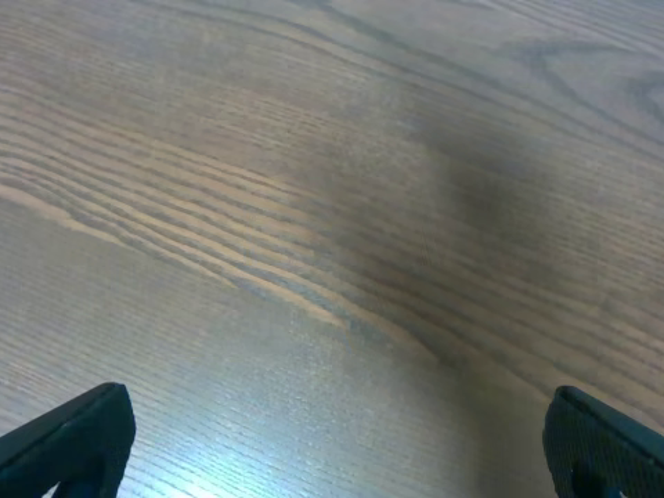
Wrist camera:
Operator: Please report the distance between the lens and the point at (183, 136). Answer in centimetres. Format: JSON
Robot: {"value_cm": 32.6}
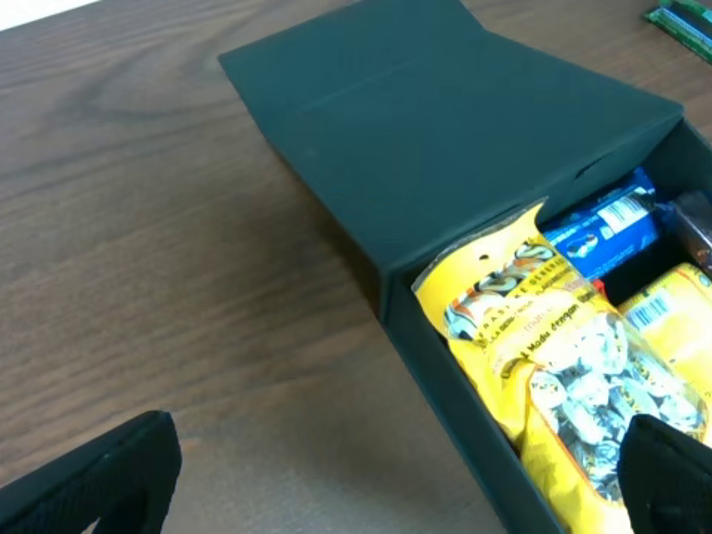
Operator: Please report the distance between the lens and the point at (473, 249). Answer in centimetres. Format: JSON
Robot: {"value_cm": 23.4}
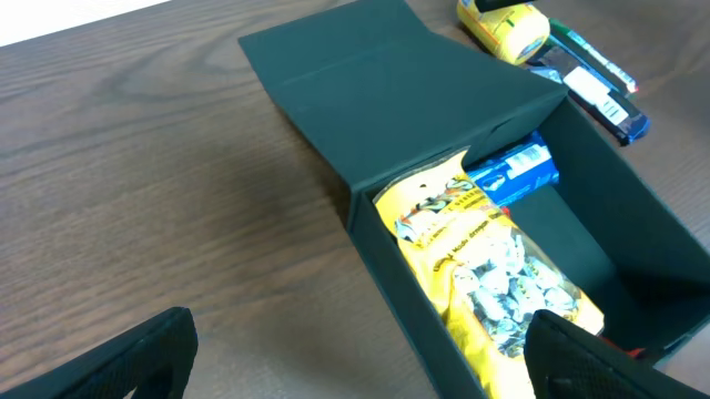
Operator: Please report the distance between the lens and the point at (469, 298). Answer in centimetres. Format: JSON
Robot: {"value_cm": 22.4}
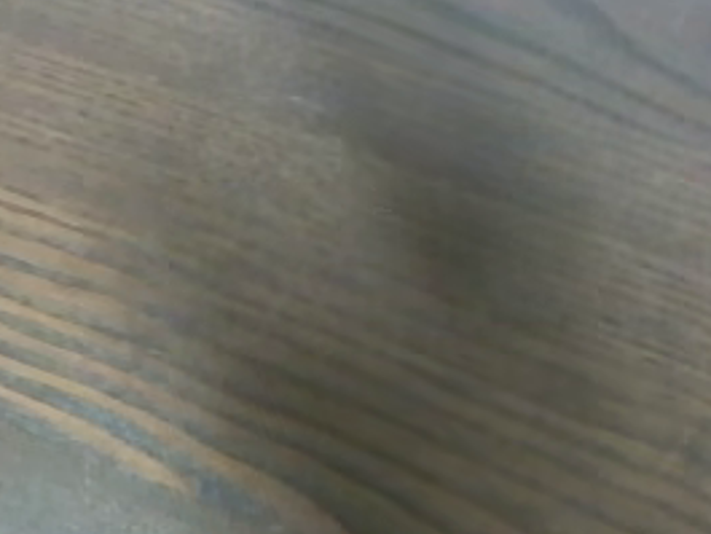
Operator: Please report the distance between the lens and the point at (403, 398). Answer in centimetres. Format: JSON
Robot: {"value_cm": 30.5}
